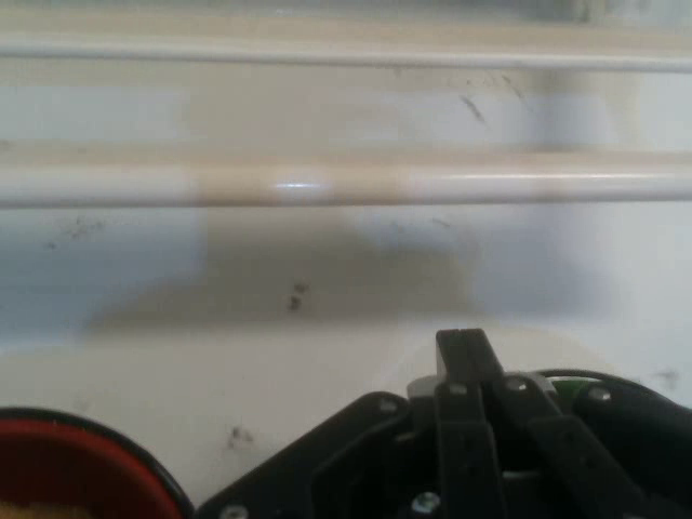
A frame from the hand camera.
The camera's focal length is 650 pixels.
Query: How far is point <181, 83> located from point <98, 92>? In inches, please. Tell me briefly.
Result: Roughly 1.8 in.
Query: How far from the camera would you say point <181, 83> is? In inches, please. Tell me briefly.
Result: 15.1 in, roughly.
Query: I want to know how far point <98, 92> is from the camera. In inches, please. Tell me briefly.
Result: Around 14.7 in.
Query: quick q: point <612, 214> farther from cam than point <460, 340>?
Result: yes
Query: distance from camera to point <335, 244>? In inches, please. Tell me briefly.
Result: 13.7 in, roughly.
Query: When you look at this photo, can you tell me which of the two, point <273, 220> or point <587, 172>, is positioned farther away from the camera that took it? Tell me briefly.
Result: That's point <273, 220>.
